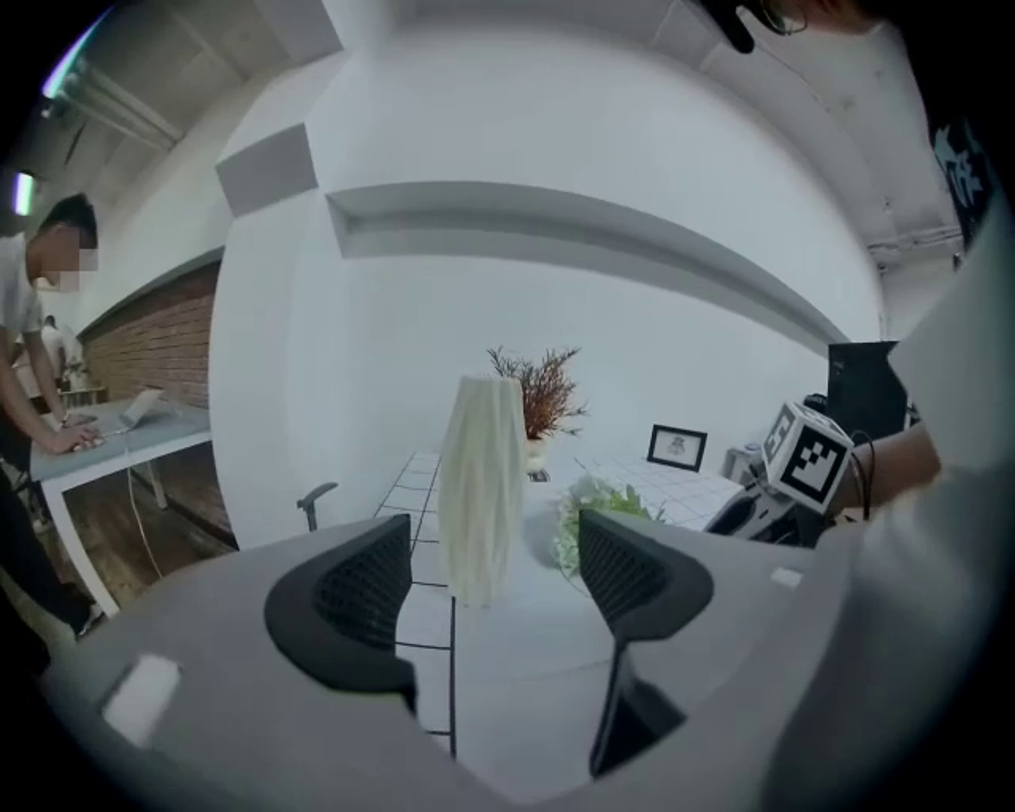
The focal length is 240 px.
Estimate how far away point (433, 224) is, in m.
0.646
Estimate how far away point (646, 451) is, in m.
0.778
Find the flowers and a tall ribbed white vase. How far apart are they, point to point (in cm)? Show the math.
Flowers: pixel (568, 520), depth ≈ 26.0 cm
Tall ribbed white vase: pixel (481, 476), depth ≈ 15.9 cm
Gap across the image ≈ 12.8 cm
Depth gap = 26.0 - 15.9 = 10.1 cm
Total distance = √(gap across the image² + depth gap²) = √(12.8² + 10.1²) = 16.3 cm
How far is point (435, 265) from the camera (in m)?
0.665
